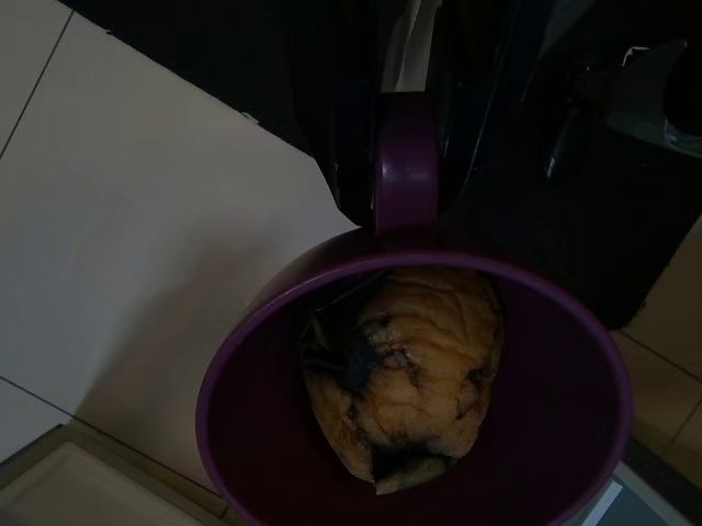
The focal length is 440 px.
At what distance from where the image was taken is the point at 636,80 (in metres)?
0.46

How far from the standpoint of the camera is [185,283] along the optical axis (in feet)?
2.26

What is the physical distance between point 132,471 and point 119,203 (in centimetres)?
41.0

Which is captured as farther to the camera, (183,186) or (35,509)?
(183,186)

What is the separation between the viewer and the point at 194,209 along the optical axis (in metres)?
0.67

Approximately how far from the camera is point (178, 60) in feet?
2.09

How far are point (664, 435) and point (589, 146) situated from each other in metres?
0.53

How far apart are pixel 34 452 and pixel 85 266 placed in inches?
10.63

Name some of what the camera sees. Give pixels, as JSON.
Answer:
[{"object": "purple plastic mug", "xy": [422, 407]}]

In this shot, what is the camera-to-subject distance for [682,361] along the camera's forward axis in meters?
0.75

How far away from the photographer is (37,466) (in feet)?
1.82

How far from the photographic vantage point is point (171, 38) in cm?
62.9

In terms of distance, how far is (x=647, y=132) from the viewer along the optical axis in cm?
45.4

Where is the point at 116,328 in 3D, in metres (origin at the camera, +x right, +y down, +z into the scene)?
(-0.377, 0.091, 0.695)

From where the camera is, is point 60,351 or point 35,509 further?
point 60,351

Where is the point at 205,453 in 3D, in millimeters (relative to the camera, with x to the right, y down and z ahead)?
(-36, 45, 108)

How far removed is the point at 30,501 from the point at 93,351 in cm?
24.0
